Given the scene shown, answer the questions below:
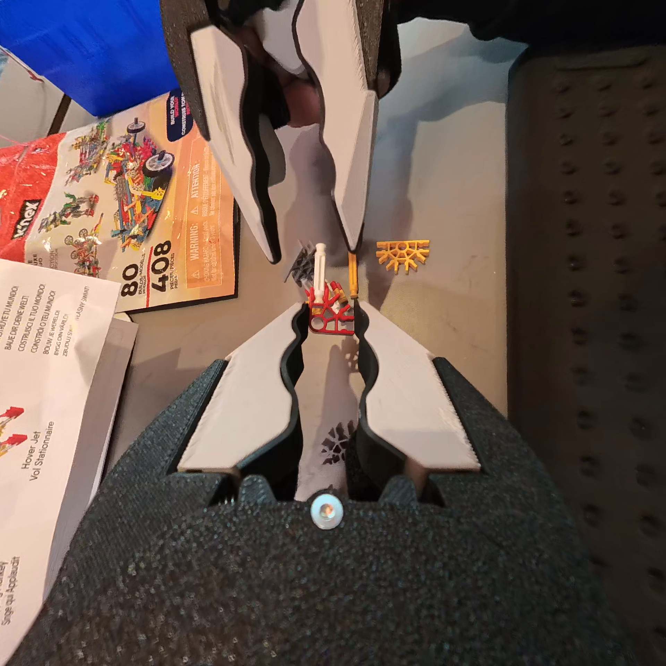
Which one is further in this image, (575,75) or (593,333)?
(575,75)

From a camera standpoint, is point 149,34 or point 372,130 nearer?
point 372,130

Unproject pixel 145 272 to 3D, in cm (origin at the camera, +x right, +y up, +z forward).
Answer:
(-17.0, 5.5, 25.3)

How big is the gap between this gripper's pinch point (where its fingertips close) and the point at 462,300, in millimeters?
98

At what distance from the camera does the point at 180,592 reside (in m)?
0.04

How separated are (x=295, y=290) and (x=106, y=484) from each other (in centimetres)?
17.8

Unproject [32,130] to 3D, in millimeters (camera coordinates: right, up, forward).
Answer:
(-394, 265, 366)

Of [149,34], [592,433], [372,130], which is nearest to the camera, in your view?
[372,130]

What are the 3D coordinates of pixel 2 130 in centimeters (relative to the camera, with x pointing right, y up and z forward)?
(-45.2, 27.7, 38.2)

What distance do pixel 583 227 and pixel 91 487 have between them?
35.9 cm

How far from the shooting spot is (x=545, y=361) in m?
0.16

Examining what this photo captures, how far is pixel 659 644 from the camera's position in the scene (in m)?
0.12

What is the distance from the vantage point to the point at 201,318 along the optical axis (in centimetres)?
23.7

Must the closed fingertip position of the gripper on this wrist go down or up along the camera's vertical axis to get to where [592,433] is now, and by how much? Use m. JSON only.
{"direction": "down", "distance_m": 0.067}

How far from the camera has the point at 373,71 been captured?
0.11 metres

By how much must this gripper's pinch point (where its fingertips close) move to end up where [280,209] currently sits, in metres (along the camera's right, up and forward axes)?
(-0.046, 0.092, 0.093)

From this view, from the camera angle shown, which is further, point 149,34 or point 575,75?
point 149,34

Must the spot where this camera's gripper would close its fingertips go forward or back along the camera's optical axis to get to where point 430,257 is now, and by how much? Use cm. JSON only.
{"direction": "forward", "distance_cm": 5.2}

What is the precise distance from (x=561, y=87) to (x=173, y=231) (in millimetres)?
314

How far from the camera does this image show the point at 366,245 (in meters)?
0.22

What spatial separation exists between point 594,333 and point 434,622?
0.17 m

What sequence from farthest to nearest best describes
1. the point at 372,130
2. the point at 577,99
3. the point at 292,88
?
1. the point at 577,99
2. the point at 292,88
3. the point at 372,130

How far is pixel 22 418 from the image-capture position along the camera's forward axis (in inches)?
4.23

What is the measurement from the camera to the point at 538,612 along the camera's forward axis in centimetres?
4.0

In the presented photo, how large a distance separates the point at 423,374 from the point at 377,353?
0.02 m

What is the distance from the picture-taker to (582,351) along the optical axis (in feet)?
0.50

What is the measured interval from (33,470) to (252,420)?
103 mm
